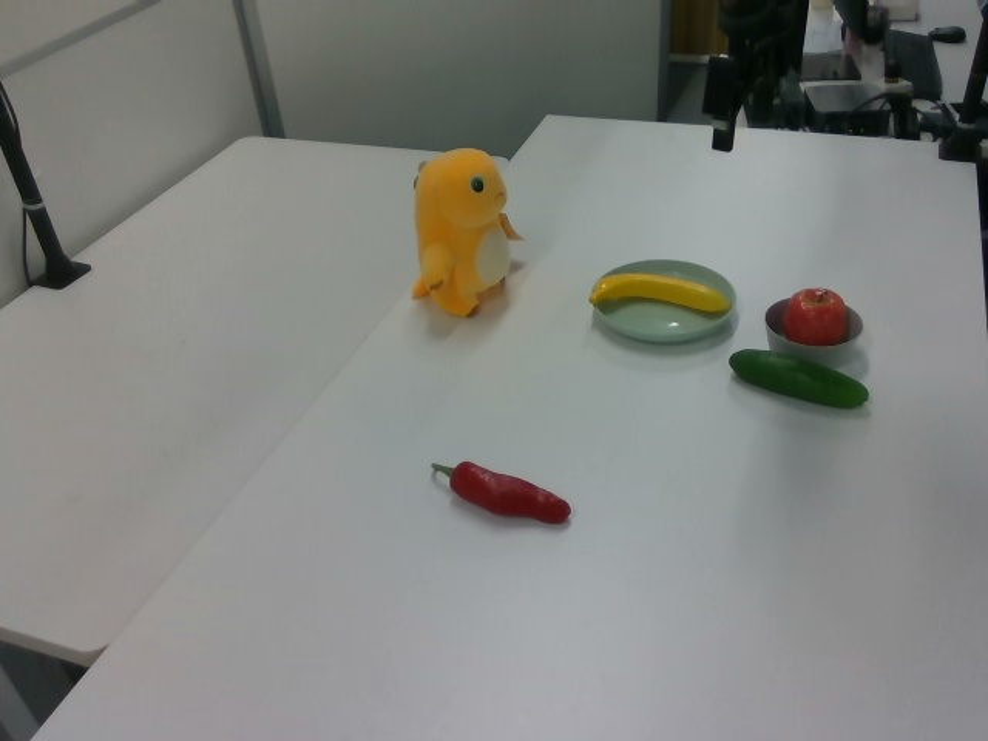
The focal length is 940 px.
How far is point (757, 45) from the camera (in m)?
0.955
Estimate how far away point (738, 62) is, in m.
0.944
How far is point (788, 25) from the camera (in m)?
0.934
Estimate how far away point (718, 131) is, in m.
0.980
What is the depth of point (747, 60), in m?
0.950
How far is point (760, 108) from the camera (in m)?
1.046
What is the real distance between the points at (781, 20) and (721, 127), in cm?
11.5
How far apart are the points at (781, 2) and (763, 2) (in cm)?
2.0
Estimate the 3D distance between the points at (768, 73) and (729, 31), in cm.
9.1
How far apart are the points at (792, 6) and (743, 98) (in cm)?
9.6
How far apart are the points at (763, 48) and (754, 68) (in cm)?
3.1
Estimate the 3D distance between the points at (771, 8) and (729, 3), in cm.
4.1
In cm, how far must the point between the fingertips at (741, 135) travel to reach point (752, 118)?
4.4
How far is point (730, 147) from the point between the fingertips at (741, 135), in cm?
5.0
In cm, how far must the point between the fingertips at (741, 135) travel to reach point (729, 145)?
5.1
